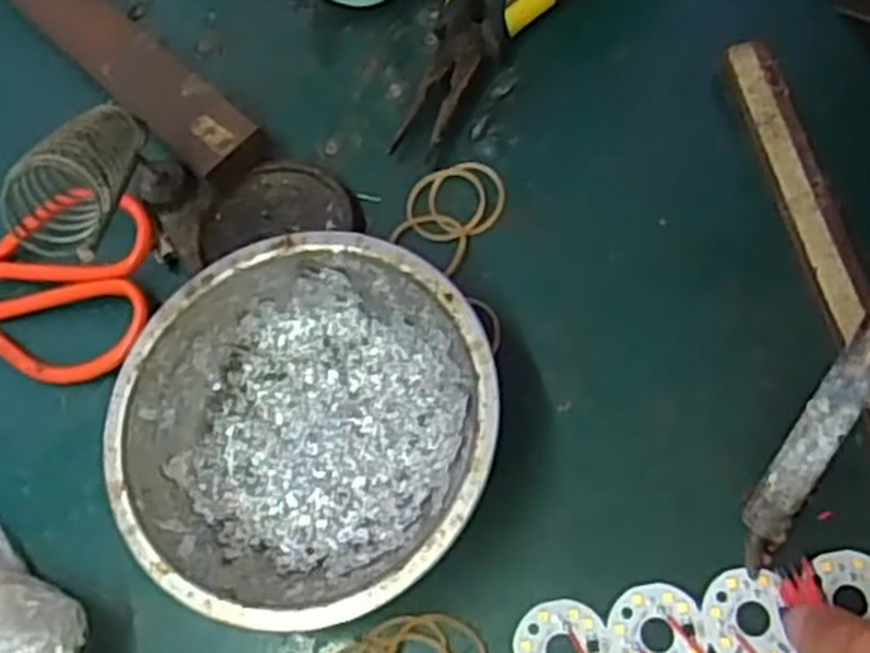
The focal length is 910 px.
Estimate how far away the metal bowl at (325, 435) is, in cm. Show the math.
Endpoints: (305, 233), (305, 633)
Real span ≈ 13.6 cm
Apparent span = 633 − 233 = 400 px
Depth = focal length × real span / apparent span = 910 × 13.6 / 400 = 30.9 cm
